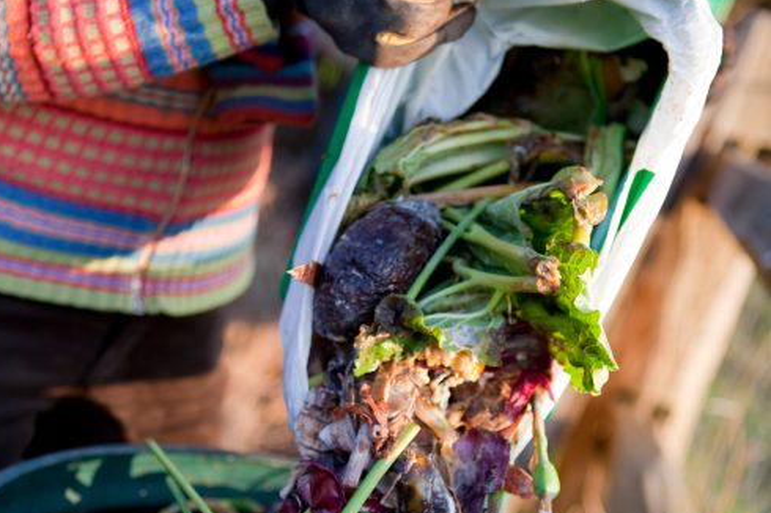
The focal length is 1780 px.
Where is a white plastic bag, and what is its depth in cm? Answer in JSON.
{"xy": [545, 16], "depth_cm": 98.7}
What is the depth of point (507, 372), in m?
0.924
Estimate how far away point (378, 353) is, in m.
0.893
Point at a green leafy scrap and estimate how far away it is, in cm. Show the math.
Pixel: (571, 321)
Edge pixels: (554, 246), (589, 392)
Apparent span = √((589 - 554)² + (392 - 246)²) = 150 px
Real span ≈ 7.5 cm
Distance = focal length · real span / apparent span = 1780 · 7.5 / 150 = 89.0 cm
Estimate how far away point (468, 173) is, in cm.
98.8
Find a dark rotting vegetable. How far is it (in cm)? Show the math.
Pixel: (373, 265)
Edge pixels: (315, 331), (427, 203)
Apparent span = √((427 - 315)² + (331 - 203)²) = 170 px
Real span ≈ 8.8 cm
Distance = focal length · real span / apparent span = 1780 · 8.8 / 170 = 92.1 cm
